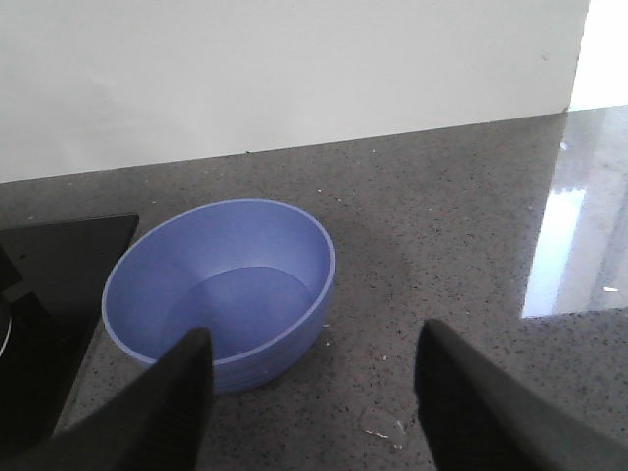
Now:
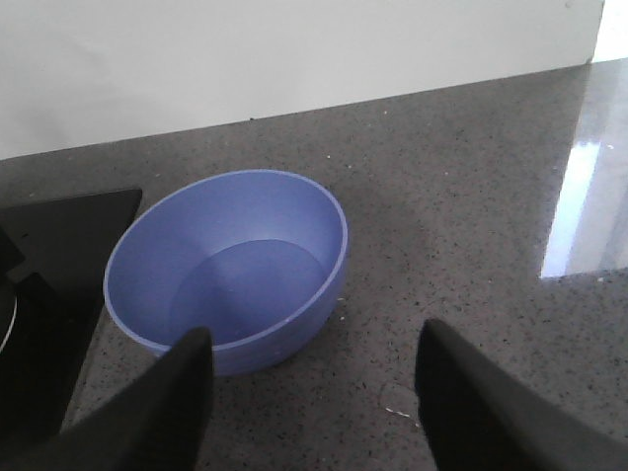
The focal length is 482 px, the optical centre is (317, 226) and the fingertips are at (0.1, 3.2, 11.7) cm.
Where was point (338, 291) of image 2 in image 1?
[324, 316]
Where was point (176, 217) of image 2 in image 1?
[173, 242]
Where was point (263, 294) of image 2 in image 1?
[252, 318]
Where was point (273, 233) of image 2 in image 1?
[263, 260]
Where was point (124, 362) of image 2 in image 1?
[115, 381]
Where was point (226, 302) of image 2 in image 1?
[217, 324]
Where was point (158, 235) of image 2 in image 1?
[155, 258]
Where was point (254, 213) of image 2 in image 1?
[247, 241]
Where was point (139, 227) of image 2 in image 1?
[138, 249]
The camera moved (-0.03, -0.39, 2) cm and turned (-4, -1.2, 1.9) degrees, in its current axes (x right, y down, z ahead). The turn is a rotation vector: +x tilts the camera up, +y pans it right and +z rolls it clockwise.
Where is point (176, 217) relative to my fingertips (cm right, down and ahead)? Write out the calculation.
Same point in image 1: (173, 242)
Lens distortion: small
Without the rotation = (173, 242) rotated by (4, 1.2, -1.9) degrees = (184, 213)
Disparity in x = 184 - 176 = 8 px, too small to triangulate
Depth by eye ≈ 34.7 cm
Right of the camera = (x - centre x) * depth / focal length = (176 - 317) * 34.7 / 482 = -10.2 cm
Down from the camera = (y - centre y) * depth / focal length = (217 - 226) * 34.7 / 482 = -0.6 cm
From the fingertips = (right, down, depth) - fingertips = (-10.2, -0.6, 34.7) - (0.1, 3.2, 11.7) = (-10.3, -3.8, 23.0) cm
If I closed now, would that point be between the fingertips? no
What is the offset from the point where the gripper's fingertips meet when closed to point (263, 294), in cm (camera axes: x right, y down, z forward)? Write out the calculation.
Same point in image 1: (252, 318)
Lens distortion: small
Without the rotation = (252, 318) rotated by (4, 1.2, -1.9) degrees = (265, 285)
Disparity in y = 285 - 294 = -9 px, too small to triangulate
Depth by eye ≈ 34.5 cm
Right of the camera = (x - centre x) * depth / focal length = (263 - 317) * 34.5 / 482 = -3.9 cm
Down from the camera = (y - centre y) * depth / focal length = (294 - 226) * 34.5 / 482 = 4.9 cm
From the fingertips = (right, down, depth) - fingertips = (-3.9, 4.9, 34.5) - (0.1, 3.2, 11.7) = (-4.0, 1.7, 22.8) cm
If I closed now, would that point be between the fingertips? no
